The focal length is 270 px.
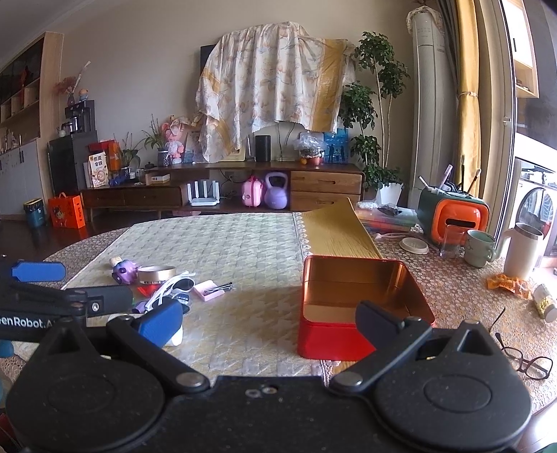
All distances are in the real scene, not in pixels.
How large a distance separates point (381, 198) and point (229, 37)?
173.4 cm

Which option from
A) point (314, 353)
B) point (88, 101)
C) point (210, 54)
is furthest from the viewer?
point (88, 101)

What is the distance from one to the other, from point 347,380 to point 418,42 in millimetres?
2140

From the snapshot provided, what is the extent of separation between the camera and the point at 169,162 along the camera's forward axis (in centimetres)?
209.0

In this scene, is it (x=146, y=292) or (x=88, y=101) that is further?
(x=88, y=101)

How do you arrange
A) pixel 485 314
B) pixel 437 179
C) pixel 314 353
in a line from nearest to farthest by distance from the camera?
pixel 314 353 → pixel 485 314 → pixel 437 179

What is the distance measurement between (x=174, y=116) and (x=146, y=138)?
361mm

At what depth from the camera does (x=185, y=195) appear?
206.3cm

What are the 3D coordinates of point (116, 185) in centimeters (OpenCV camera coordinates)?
(-144.7, -38.3, 208.3)

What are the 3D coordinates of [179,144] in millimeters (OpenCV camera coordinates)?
(-851, -714, 2135)

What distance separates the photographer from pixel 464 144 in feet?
4.376

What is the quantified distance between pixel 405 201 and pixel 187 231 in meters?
1.743

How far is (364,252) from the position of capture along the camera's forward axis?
2.021ft

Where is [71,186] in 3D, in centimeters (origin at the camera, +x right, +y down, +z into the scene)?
(-205.4, -43.0, 207.5)

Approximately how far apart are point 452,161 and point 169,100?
229.5 centimetres

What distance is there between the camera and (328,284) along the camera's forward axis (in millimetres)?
479

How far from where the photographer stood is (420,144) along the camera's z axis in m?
1.662

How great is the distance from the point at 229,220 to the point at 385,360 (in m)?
0.774

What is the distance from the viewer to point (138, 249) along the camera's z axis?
24.40 inches

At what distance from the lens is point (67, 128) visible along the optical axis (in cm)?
201.9

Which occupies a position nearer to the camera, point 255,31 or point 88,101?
point 255,31

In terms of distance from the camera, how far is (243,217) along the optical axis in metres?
0.841

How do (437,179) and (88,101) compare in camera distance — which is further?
(88,101)
